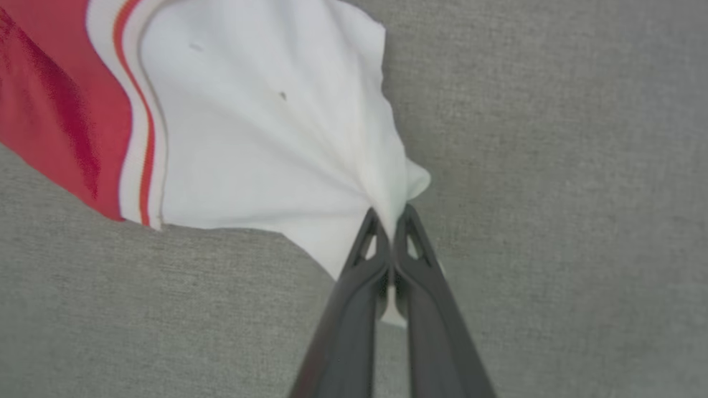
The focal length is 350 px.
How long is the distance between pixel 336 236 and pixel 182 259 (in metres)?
0.068

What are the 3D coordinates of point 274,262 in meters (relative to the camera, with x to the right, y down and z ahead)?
(-0.034, 0.027, 0.154)

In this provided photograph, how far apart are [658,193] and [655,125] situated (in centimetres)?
3.0

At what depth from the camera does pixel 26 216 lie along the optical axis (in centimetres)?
16.0

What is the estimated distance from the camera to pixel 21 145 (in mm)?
159

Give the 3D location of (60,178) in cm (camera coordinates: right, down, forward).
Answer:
(-12.6, -0.9, 15.8)

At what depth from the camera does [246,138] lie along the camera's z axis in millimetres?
146

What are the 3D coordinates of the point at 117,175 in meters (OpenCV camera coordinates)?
(-0.100, -0.010, 0.156)

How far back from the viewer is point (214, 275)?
0.512 feet

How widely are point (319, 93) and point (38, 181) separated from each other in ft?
0.431

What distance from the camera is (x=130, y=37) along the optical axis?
0.147 m

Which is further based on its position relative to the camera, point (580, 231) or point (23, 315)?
point (23, 315)

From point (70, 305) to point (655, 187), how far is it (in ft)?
0.871

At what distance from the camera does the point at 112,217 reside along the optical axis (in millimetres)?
157

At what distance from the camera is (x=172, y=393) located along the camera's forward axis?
6.43 inches

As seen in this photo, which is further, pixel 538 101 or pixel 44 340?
pixel 44 340

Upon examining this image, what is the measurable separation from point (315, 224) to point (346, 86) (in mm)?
56

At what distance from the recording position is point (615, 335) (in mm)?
148

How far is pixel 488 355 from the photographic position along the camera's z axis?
0.499 feet

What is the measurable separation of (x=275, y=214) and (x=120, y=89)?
3.27 inches
